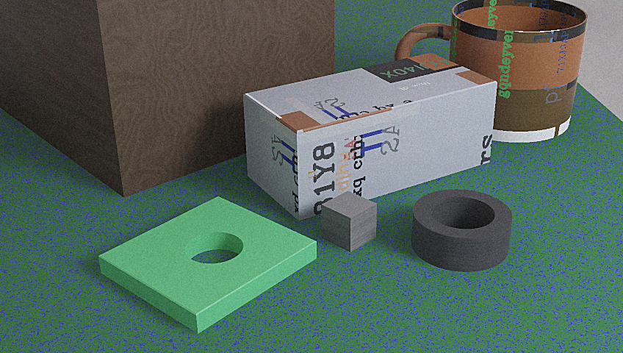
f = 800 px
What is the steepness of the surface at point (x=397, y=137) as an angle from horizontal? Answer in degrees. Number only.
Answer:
90
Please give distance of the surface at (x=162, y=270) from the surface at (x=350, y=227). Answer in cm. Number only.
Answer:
9.3
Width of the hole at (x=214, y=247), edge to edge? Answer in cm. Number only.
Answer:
2.8
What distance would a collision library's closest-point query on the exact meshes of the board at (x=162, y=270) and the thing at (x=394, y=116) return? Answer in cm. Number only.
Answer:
2.0
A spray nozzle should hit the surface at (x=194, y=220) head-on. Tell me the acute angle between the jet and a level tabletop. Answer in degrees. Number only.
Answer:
90
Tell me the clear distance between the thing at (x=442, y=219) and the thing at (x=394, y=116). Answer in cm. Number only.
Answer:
3.8
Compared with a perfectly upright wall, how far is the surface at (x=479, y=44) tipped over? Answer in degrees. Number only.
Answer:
0
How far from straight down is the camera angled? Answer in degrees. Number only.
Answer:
63
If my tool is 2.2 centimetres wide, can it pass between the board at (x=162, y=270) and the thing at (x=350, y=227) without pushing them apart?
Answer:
No.
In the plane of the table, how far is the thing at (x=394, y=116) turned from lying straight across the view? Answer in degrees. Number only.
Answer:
30
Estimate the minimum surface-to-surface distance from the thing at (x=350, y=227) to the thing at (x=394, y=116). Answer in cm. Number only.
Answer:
1.5
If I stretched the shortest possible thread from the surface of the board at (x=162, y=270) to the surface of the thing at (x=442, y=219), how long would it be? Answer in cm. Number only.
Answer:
4.9
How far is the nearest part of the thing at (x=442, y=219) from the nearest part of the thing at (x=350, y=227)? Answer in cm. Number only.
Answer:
1.8
